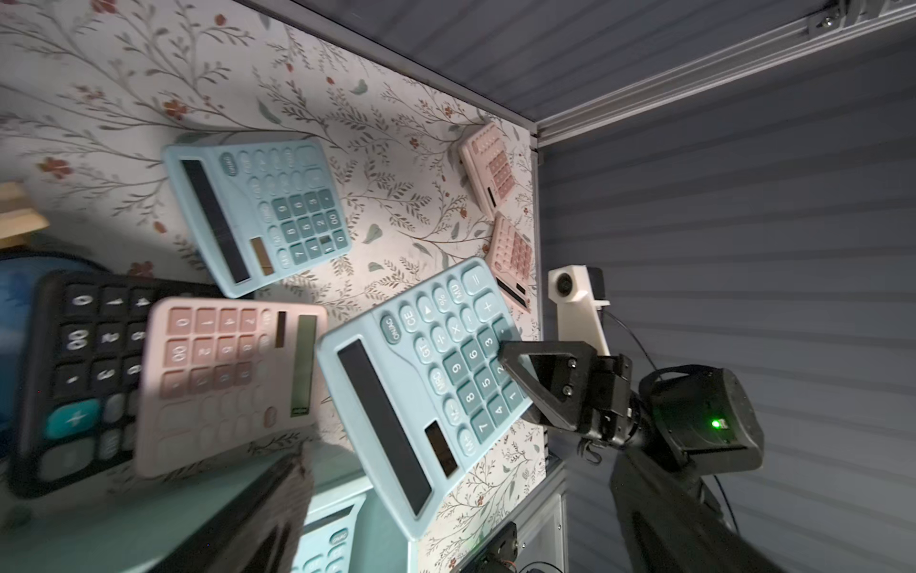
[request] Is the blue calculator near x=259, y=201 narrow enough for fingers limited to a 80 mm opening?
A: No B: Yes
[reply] A: No
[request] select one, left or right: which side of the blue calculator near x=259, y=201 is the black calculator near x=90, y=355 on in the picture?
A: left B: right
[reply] A: left
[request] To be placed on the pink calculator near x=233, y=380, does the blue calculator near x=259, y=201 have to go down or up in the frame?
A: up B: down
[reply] B: down
